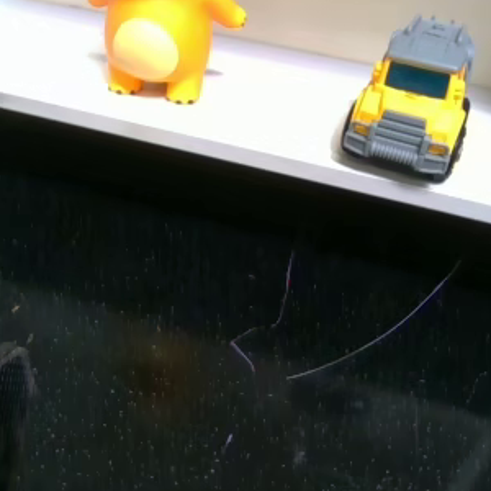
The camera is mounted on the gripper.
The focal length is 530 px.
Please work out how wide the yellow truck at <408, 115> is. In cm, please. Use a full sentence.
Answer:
The width of the yellow truck at <408, 115> is 5.4 centimeters.
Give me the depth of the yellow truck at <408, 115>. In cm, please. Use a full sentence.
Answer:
In this image, the depth of the yellow truck at <408, 115> is roughly 27.2 centimeters.
